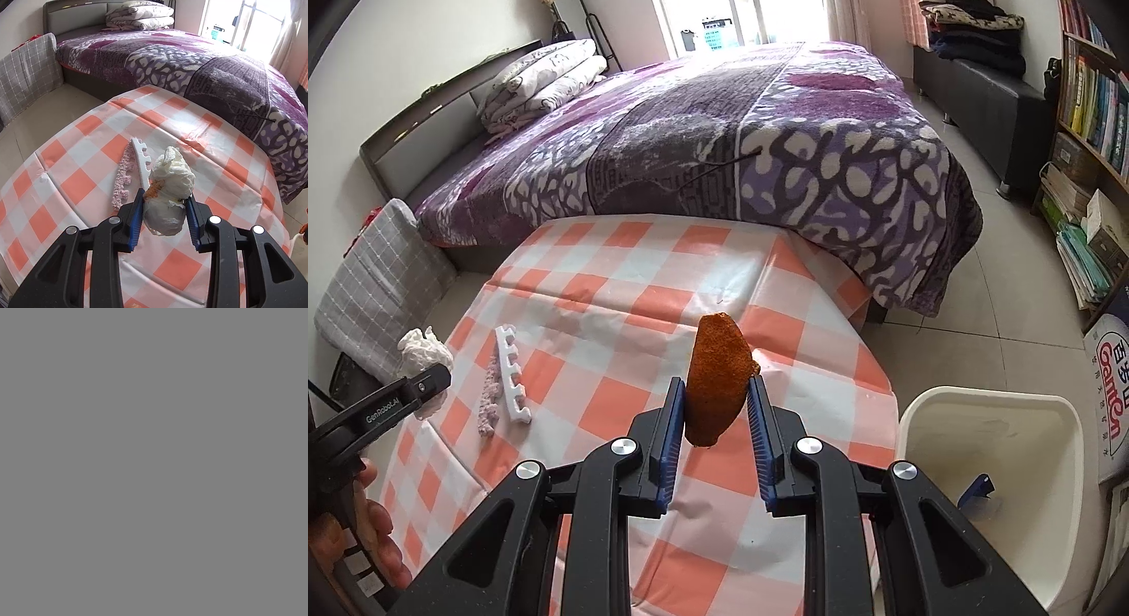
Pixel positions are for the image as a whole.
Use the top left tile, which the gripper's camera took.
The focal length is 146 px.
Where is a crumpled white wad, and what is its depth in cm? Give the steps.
Pixel: (172, 175)
Edge pixels: (149, 186), (187, 197)
Size in pixels = sqrt((187 - 149)^2 + (197 - 186)^2) = 40 px
Physical size ≈ 3.0 cm
Depth = focal length * physical size / size in pixels = 146 * 3.0 / 40 = 10.9 cm
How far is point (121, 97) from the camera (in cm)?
39.0
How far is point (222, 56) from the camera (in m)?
0.57
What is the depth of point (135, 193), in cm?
24.1
